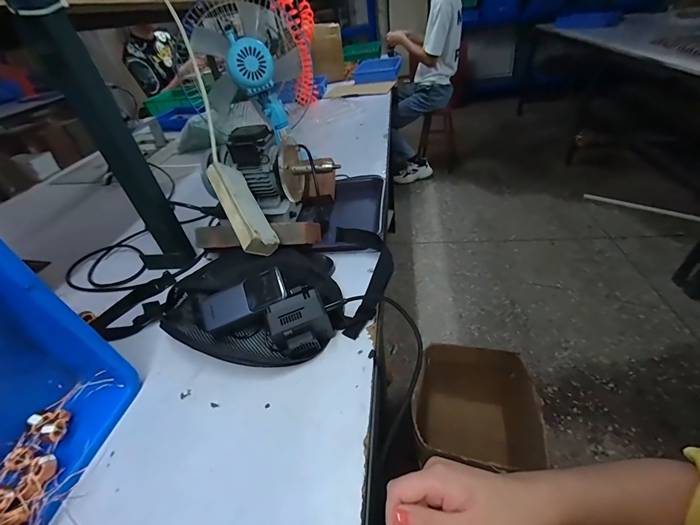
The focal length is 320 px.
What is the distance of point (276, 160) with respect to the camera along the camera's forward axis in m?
0.594

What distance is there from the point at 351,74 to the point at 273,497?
6.280 feet

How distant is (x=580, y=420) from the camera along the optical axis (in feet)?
3.243

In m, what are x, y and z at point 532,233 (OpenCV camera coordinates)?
(0.955, -0.153, 1.669)

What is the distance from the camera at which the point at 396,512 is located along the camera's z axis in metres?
0.255

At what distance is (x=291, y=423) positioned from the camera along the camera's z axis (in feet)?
1.257

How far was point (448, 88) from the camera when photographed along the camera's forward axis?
1968 mm

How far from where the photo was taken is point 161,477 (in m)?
0.353

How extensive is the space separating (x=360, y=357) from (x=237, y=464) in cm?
18.8

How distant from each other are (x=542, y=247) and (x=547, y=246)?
0.074 ft

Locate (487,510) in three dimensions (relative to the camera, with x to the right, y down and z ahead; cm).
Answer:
(10.4, 18.9, 24.3)

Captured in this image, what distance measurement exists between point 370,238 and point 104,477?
1.507 feet

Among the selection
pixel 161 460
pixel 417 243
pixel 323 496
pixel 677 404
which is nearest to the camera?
pixel 323 496

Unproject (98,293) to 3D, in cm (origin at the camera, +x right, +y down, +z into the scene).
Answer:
(-47.7, 5.9, 60.5)

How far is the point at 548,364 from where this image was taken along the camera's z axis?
112.1 centimetres

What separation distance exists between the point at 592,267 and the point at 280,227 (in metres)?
1.495

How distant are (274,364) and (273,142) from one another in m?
0.428

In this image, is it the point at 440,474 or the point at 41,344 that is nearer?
the point at 440,474

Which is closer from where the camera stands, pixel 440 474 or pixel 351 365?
pixel 440 474

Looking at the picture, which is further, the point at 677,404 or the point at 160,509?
the point at 677,404

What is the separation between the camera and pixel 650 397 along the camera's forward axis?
1002 mm

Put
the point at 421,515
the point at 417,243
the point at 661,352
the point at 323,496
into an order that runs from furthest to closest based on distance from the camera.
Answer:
1. the point at 417,243
2. the point at 661,352
3. the point at 323,496
4. the point at 421,515

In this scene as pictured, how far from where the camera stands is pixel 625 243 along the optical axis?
148.9 centimetres
